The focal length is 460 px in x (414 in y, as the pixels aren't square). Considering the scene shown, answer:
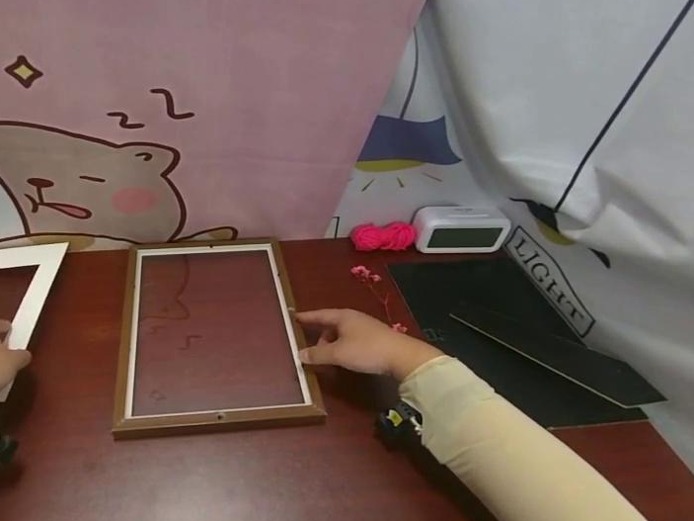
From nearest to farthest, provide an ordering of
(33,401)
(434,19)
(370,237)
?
(33,401) < (434,19) < (370,237)

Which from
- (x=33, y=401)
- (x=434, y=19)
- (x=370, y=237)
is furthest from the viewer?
(x=370, y=237)

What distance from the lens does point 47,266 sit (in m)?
0.597

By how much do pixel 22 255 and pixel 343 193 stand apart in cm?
50.8

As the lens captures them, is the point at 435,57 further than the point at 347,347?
Yes

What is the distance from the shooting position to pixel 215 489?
0.471 metres

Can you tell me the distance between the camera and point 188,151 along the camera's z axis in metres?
0.576

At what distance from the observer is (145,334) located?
914mm

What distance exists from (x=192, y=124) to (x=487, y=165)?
435mm

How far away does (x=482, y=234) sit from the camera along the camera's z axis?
32.34 inches

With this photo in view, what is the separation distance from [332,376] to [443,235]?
33.2 centimetres

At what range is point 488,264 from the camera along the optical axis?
33.51 inches

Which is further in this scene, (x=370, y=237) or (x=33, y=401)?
(x=370, y=237)

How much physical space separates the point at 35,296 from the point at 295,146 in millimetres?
418

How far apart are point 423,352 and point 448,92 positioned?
366 millimetres

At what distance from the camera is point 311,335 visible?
63.1 centimetres

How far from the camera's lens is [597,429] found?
65.3cm

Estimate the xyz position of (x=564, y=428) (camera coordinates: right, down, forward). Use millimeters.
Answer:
(248, 221, 649)

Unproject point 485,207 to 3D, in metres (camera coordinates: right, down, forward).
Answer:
(0.211, -0.096, 0.819)

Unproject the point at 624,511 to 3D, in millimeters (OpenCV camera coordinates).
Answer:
(200, 208, 424)

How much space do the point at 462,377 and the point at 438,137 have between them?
360 mm

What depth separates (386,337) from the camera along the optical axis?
20.72 inches
